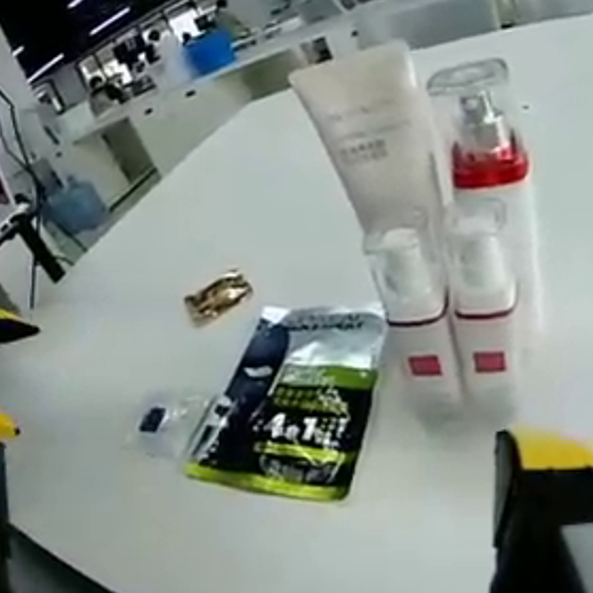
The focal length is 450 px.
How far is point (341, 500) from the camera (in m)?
0.203
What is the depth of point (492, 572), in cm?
13.2
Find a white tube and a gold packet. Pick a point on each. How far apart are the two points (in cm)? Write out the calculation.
White tube: at (364, 100), depth ≈ 19.3 cm
Gold packet: at (232, 285), depth ≈ 43.8 cm
Offset across the image ≈ 12.7 cm
Depth offset = 43.8 - 19.3 = 24.5 cm
Total distance = √(offset across the image² + depth offset²) = √(12.7² + 24.5²) = 27.6 cm
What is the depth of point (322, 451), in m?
0.233
